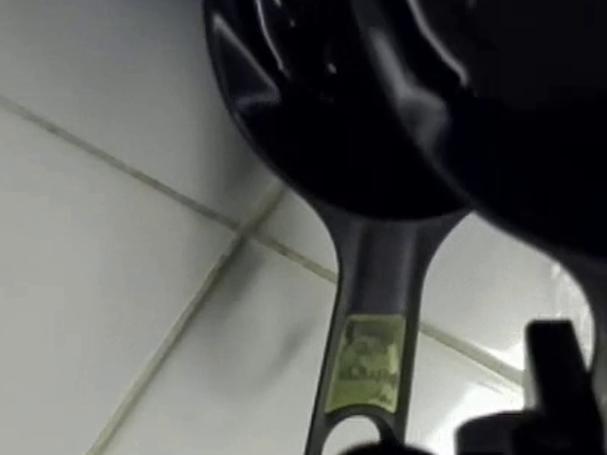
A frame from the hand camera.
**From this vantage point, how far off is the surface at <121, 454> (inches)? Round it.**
11 in.

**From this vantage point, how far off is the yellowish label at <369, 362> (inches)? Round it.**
9 in.

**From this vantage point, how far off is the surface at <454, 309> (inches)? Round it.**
11 in.

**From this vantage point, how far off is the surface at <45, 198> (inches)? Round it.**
10 in.

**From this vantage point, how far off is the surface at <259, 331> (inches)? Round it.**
11 in.

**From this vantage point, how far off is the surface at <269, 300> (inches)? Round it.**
11 in.

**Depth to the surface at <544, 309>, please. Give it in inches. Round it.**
11 in.

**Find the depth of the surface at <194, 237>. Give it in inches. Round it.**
10 in.

